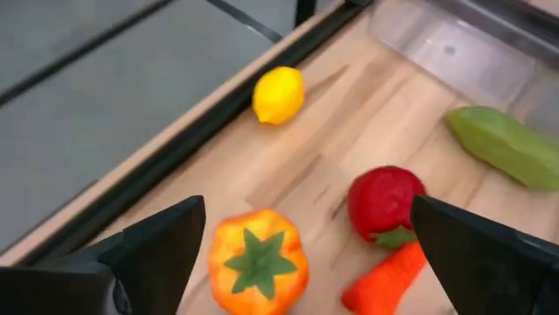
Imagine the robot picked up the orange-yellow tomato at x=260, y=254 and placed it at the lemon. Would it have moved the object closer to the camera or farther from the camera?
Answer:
farther
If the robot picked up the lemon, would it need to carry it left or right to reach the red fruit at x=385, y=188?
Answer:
right
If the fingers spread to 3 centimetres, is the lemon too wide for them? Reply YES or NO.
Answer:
YES
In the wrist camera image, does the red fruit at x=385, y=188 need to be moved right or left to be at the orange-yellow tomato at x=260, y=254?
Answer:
left
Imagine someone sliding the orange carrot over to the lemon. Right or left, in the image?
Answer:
left
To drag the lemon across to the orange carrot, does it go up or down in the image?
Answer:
down
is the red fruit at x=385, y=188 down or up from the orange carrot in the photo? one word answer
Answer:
up
